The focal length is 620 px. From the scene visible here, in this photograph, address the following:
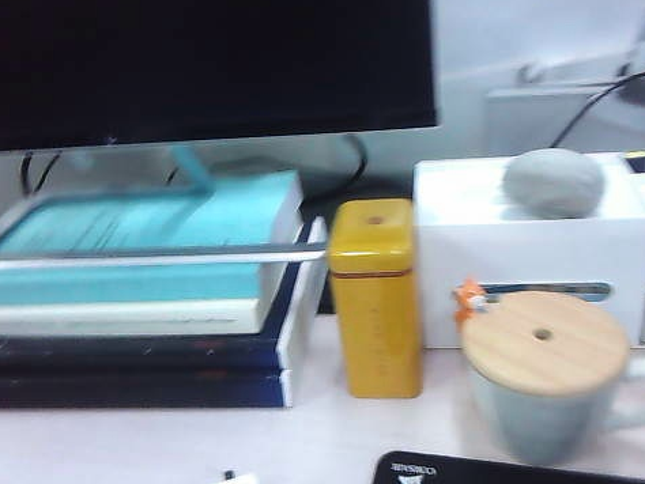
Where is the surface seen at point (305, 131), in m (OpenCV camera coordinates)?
(-0.013, -0.085, 0.479)

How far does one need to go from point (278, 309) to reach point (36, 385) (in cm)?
20.5

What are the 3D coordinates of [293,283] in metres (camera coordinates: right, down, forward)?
(-0.025, 0.036, 0.542)

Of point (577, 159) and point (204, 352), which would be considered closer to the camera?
point (577, 159)

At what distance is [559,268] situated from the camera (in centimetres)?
44.4

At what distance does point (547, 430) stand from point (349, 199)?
372mm

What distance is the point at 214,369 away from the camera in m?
0.49

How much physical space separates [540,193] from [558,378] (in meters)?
0.14

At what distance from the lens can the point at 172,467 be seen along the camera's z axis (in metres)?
0.46

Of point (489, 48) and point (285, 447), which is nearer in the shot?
point (285, 447)

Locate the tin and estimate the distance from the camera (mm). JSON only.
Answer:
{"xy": [374, 295], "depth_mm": 426}

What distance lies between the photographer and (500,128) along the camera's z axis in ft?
2.02

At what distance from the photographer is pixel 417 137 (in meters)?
0.67

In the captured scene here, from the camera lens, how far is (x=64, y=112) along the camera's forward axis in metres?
0.51

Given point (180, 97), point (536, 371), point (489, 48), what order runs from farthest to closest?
point (489, 48), point (180, 97), point (536, 371)

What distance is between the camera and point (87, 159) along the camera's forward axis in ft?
2.38

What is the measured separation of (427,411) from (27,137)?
0.39 m

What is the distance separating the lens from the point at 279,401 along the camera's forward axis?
1.584 ft
